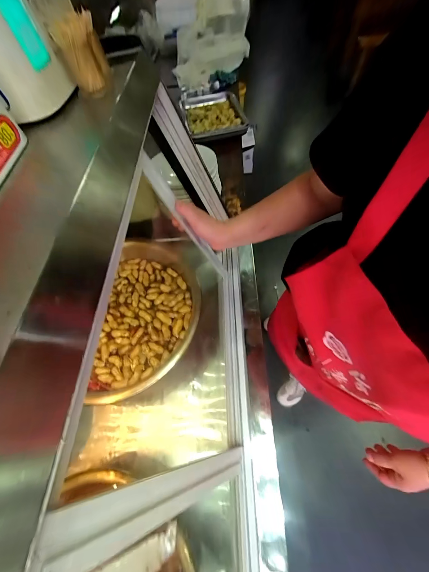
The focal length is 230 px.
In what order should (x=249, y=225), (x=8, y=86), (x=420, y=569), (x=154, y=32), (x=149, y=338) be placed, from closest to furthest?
(x=8, y=86) → (x=249, y=225) → (x=149, y=338) → (x=420, y=569) → (x=154, y=32)

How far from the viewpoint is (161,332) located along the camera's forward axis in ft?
1.836

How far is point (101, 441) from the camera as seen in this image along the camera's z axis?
0.545 meters

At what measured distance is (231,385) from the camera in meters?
0.548

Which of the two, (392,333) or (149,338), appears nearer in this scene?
(392,333)

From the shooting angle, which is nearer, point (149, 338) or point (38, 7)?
point (38, 7)

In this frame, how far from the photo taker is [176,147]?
0.518 meters

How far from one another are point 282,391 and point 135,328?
0.846 m

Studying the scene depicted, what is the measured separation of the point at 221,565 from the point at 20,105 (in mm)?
755

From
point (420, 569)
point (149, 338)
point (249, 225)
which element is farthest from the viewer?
point (420, 569)

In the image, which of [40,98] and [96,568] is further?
[40,98]

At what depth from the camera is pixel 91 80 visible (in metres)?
0.314

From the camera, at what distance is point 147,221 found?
0.773 metres

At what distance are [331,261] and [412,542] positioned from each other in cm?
165.6

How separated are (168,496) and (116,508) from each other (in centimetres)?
8.0

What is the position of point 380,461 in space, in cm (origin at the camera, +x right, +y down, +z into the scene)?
(32.4, 34.3, 44.3)

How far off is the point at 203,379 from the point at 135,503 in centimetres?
33.7

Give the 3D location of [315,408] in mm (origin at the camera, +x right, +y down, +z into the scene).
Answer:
(466, 566, 1051)

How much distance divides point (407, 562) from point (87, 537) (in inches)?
66.58

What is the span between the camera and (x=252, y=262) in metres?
0.687

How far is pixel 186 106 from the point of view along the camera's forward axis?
3.481 feet

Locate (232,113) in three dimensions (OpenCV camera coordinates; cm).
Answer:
(7.8, -75.5, 99.4)

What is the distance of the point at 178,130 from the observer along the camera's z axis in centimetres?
49.6
